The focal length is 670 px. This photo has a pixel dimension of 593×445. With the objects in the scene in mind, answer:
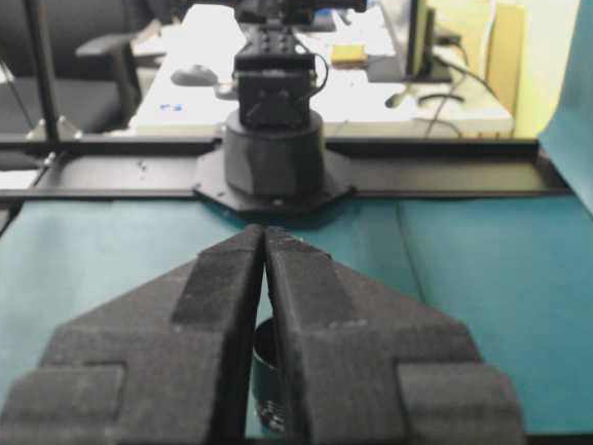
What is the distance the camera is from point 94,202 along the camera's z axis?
620mm

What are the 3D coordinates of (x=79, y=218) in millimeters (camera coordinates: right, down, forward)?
(-193, -4, 591)

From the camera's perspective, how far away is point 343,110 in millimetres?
1027

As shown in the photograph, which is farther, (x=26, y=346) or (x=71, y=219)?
(x=71, y=219)

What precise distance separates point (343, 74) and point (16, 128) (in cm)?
73.2

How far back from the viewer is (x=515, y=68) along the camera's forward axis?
1708mm

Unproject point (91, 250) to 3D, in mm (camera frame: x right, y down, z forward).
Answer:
(-168, 23, 545)

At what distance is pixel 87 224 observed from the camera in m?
0.582

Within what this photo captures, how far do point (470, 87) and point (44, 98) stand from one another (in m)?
0.739

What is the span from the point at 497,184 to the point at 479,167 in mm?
44

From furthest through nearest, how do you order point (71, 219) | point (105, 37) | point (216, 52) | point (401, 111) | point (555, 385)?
1. point (105, 37)
2. point (216, 52)
3. point (401, 111)
4. point (71, 219)
5. point (555, 385)

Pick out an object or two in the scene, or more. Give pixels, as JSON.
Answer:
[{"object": "holder", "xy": [266, 373]}]

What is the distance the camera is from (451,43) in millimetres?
1419

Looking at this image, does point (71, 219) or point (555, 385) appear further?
point (71, 219)

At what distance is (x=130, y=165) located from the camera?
2.337ft

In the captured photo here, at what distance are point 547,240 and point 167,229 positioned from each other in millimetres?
322

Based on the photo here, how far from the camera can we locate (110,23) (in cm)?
158.5

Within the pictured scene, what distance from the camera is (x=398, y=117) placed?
3.325ft
